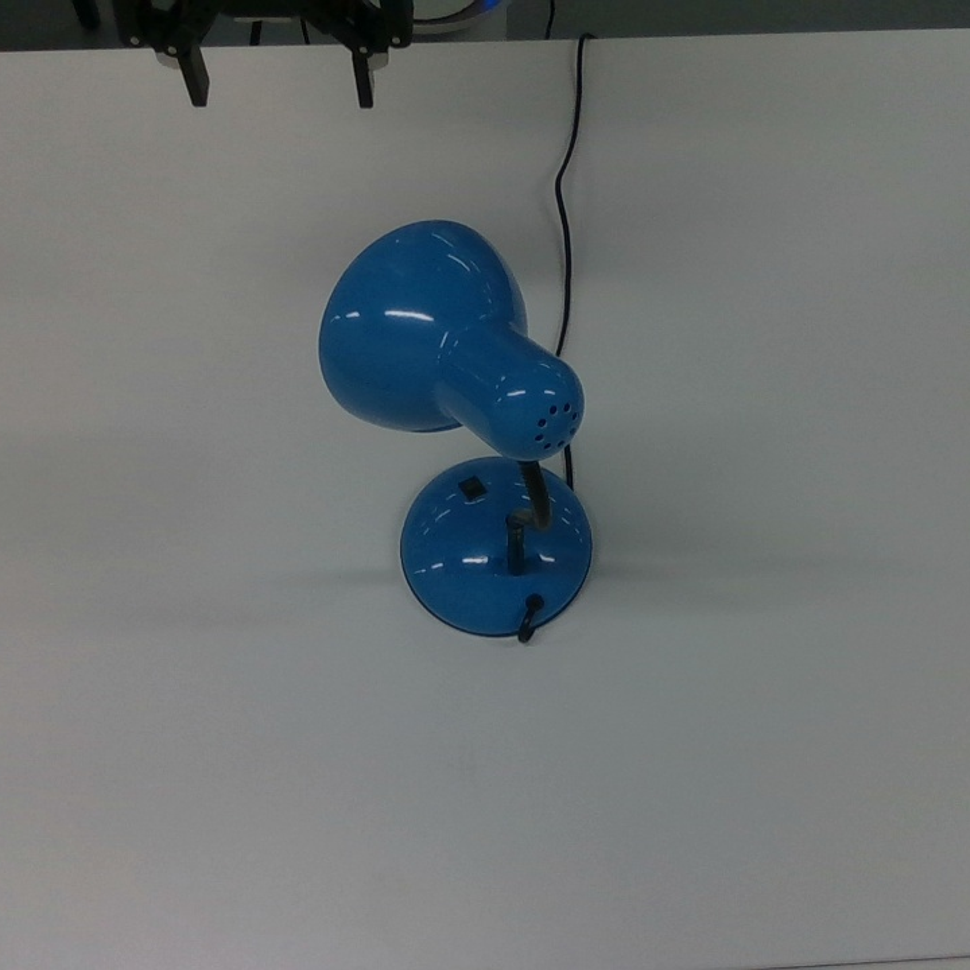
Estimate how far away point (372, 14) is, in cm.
63.1
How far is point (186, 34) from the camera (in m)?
0.622
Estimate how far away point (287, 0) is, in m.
0.596
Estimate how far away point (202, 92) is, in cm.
66.8
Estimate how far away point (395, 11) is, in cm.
61.0
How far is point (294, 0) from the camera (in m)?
0.597
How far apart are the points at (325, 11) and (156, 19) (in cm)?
9.5
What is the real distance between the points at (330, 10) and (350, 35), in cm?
1.9
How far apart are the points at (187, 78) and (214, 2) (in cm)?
6.3
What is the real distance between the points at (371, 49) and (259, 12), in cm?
5.9
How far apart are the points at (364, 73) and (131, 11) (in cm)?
12.2
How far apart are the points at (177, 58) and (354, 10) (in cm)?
10.0
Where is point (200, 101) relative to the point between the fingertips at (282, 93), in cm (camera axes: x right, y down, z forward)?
-4.4, 0.7, -0.9
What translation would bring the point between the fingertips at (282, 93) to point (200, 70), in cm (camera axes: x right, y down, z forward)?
-4.2, -0.8, -1.4
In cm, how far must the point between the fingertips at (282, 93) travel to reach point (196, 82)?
4.7
